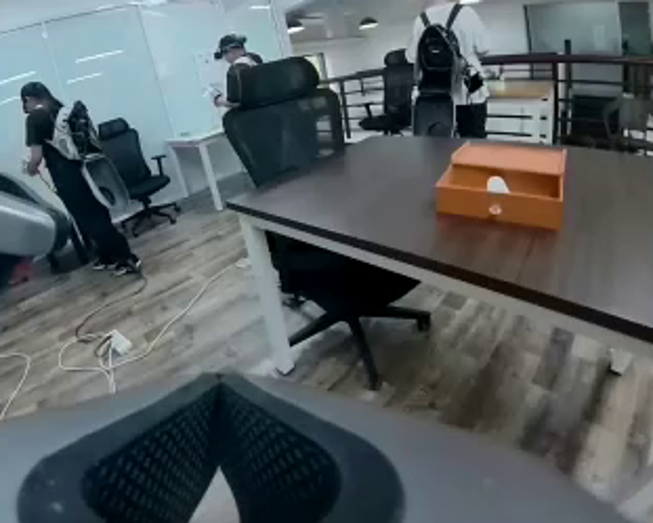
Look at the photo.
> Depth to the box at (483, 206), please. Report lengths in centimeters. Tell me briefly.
The estimated depth of the box at (483, 206) from the camera is 64.6 centimeters.
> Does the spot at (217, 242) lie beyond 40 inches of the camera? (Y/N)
Y
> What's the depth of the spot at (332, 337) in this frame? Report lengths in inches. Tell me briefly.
The camera sees the spot at (332, 337) at a depth of 59.0 inches.
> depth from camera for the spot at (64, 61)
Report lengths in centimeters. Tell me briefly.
The spot at (64, 61) lies at roughly 208.0 centimeters from the camera.
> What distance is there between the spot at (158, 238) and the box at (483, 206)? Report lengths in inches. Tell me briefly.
The real-world distance between the spot at (158, 238) and the box at (483, 206) is approximately 103.2 inches.
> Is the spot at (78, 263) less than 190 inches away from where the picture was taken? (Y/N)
Y
